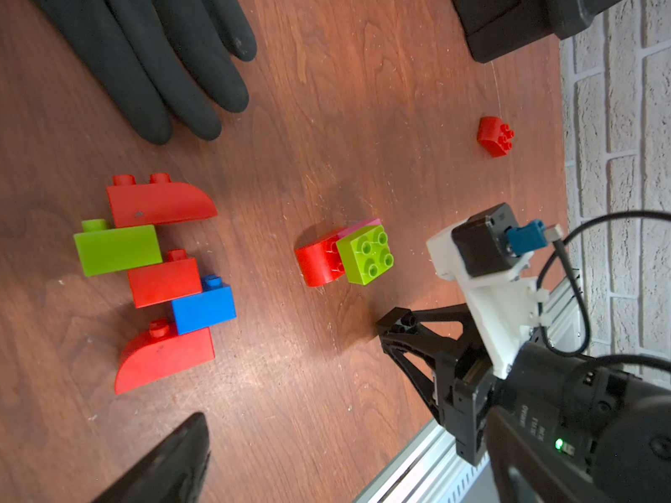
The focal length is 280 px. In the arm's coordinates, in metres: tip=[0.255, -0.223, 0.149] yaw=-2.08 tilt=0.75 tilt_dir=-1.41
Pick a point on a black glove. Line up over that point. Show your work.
Black glove: pixel (148, 65)
Spot straight below the gripper: (239, 326)
Error right in the image ≈ -0.051 m
Error up in the image ≈ 0.145 m
Image right, in the arm's axes = (cos(yaw), sin(yaw)) = (cos(-2.08), sin(-2.08)) = (-0.487, -0.873)
Image up, in the arm's axes = (-sin(yaw), cos(yaw)) = (0.873, -0.487)
Move = error right · image right + error up · image up = -0.051 · (-0.487, -0.873) + 0.145 · (0.873, -0.487) = (0.151, -0.026) m
New position = tip + move = (0.255, -0.223) + (0.151, -0.026) = (0.406, -0.249) m
Length of the move = √(0.151² + (-0.026)²) = 0.153 m
Lined up already (within 0.02 m)? 0.153 ≥ 0.02, so no
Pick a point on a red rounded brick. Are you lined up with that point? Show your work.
Red rounded brick: pixel (320, 263)
Spot straight below the gripper: (239, 326)
Error right in the image ≈ 0.058 m
Error up in the image ≈ 0.042 m
Image right, in the arm's axes = (cos(yaw), sin(yaw)) = (cos(-2.08), sin(-2.08)) = (-0.487, -0.873)
Image up, in the arm's axes = (-sin(yaw), cos(yaw)) = (0.873, -0.487)
Move = error right · image right + error up · image up = 0.058 · (-0.487, -0.873) + 0.042 · (0.873, -0.487) = (0.008, -0.071) m
New position = tip + move = (0.255, -0.223) + (0.008, -0.071) = (0.263, -0.294) m
Length of the move = √(0.008² + (-0.071)²) = 0.071 m
Lined up (within 0.02 m)? 0.071 ≥ 0.02, so no
